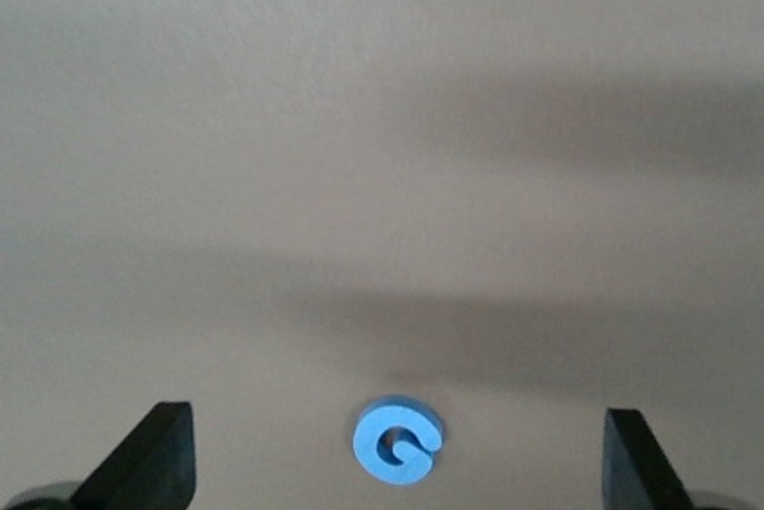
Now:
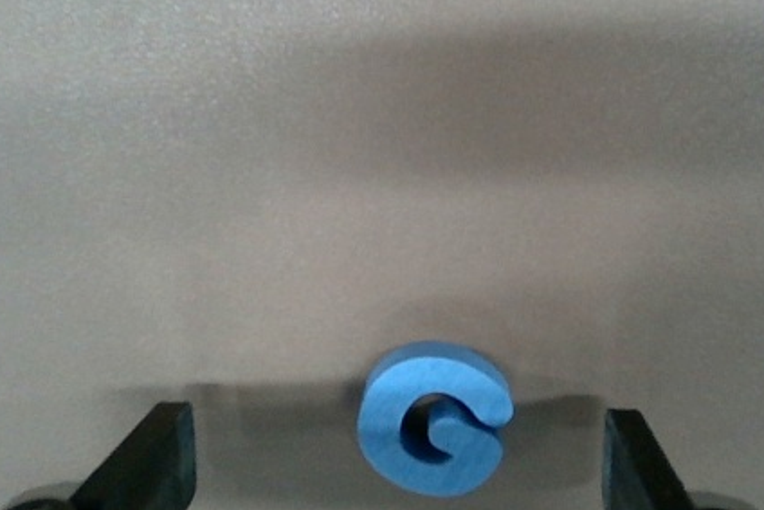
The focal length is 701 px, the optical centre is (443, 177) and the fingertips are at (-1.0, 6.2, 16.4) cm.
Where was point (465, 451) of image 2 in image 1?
[412, 461]
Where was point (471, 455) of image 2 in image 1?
[414, 463]
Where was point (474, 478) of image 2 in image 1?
[415, 475]
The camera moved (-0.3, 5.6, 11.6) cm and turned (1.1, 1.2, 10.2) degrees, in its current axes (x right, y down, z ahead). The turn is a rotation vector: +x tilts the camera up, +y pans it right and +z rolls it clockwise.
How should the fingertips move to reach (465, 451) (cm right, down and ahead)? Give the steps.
Same point in image 1: (412, 461)
Lens distortion: small
With the camera's turn undone = (412, 461) rotated by (-1.1, -1.2, -10.2) degrees = (449, 479)
Shift in y = 479 - 451 = 28 px
Pixels from centre = 479 - 177 = 302 px
Depth = (focal length * move down - pixels from centre * move ahead) / shift = (701 * 5.6 - 302 * 11.6) / 28 = (3925.6 - 3503.2) / 28 = 422.4 / 28 = 15.1 cm
Right of the camera = (x - centre x) * depth / focal length = (465 - 443) * 15.1 / 701 = 0.5 cm
Down from the camera = (y - centre y) * depth / focal length = (451 - 177) * 15.1 / 701 = 5.9 cm
From the fingertips = (right, down, depth) - fingertips = (0.5, 5.9, 15.1) - (-1.0, 6.2, 16.4) = (1.5, -0.3, -1.3) cm
If I closed now, would that point be between the fingertips? yes
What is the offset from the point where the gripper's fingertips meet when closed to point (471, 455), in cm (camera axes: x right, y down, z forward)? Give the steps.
Same point in image 1: (414, 463)
Lens distortion: small
With the camera's turn undone = (414, 463) rotated by (-1.1, -1.2, -10.2) degrees = (452, 481)
Shift in y = 481 - 455 = 26 px
Pixels from centre = 481 - 177 = 304 px
Depth = (focal length * move down - pixels from centre * move ahead) / shift = (701 * 5.6 - 304 * 11.6) / 26 = (3925.6 - 3526.4) / 26 = 399.2 / 26 = 15.4 cm
Right of the camera = (x - centre x) * depth / focal length = (471 - 443) * 15.4 / 701 = 0.6 cm
Down from the camera = (y - centre y) * depth / focal length = (455 - 177) * 15.4 / 701 = 6.1 cm
From the fingertips = (right, down, depth) - fingertips = (0.6, 6.1, 15.4) - (-1.0, 6.2, 16.4) = (1.6, -0.1, -1.0) cm
If I closed now, would that point be between the fingertips? yes
